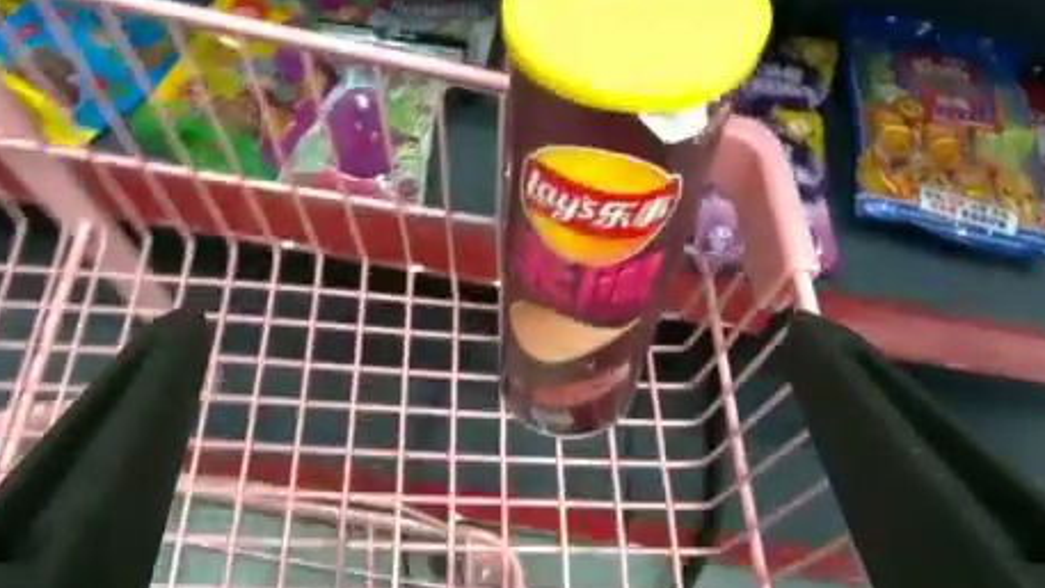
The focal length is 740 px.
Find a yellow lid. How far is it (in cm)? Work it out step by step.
Position in the image: (636, 19)
Edge pixels: (504, 28), (769, 28)
Size in the image = 769 - 504 = 265 px
True size ≈ 7.1 cm
Depth = focal length · true size / size in the image = 740 · 7.1 / 265 = 19.8 cm
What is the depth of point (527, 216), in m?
0.247
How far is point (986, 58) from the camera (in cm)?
64.6
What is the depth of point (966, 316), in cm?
55.4
